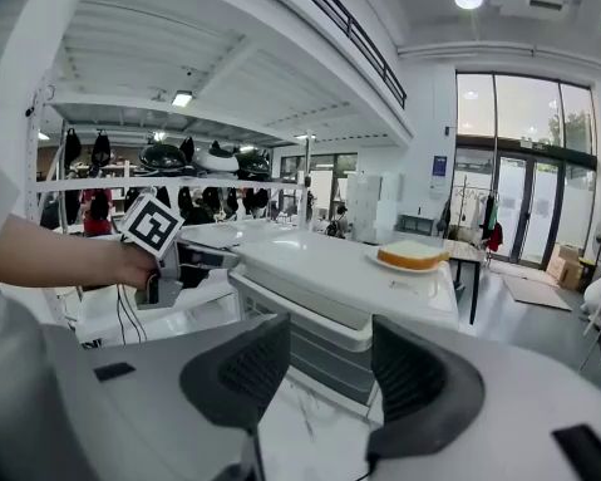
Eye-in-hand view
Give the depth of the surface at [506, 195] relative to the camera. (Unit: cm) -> About 246.1 cm.
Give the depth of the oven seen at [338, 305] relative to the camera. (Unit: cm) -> About 24.9 cm.
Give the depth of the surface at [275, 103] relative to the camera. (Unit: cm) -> About 278.3 cm.
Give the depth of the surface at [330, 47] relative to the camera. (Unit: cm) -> About 131.7 cm.
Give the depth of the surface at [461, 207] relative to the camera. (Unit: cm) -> About 293.2 cm.
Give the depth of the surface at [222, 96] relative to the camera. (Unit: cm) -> About 247.0 cm.
